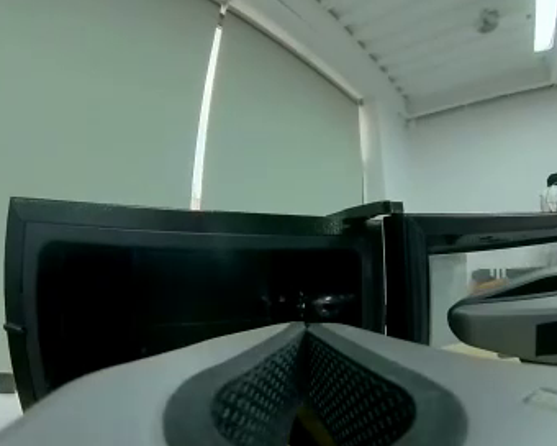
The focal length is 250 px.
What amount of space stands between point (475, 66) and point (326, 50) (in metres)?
1.826

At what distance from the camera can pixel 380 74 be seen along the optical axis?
2355 mm

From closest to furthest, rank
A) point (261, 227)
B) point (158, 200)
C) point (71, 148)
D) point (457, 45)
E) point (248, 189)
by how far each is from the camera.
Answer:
point (261, 227), point (71, 148), point (158, 200), point (248, 189), point (457, 45)

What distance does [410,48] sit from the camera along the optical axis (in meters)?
1.952

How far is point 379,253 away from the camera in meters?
0.262

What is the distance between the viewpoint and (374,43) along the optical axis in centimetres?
195.9

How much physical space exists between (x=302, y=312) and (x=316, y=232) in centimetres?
11.3

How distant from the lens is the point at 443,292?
243 mm

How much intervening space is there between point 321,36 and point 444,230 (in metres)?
2.169

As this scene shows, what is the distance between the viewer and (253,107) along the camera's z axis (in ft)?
4.842

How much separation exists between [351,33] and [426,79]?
4.017 ft

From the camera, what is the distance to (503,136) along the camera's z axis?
2177mm

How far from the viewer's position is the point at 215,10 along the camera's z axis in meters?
1.264

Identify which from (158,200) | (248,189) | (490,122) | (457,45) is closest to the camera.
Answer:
(158,200)

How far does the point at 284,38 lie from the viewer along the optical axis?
163.4cm

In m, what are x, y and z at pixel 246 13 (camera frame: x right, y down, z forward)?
(-0.249, -1.443, 1.391)

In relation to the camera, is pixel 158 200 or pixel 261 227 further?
pixel 158 200

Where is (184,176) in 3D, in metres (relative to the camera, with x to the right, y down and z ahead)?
(-0.463, -0.225, 1.169)

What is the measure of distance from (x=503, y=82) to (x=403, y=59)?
4.495 feet

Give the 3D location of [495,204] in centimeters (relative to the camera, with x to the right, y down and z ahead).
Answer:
(250.8, -18.5, 226.6)

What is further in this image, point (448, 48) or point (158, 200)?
point (448, 48)

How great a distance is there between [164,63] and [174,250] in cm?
130.9

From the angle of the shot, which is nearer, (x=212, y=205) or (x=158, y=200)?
(x=158, y=200)
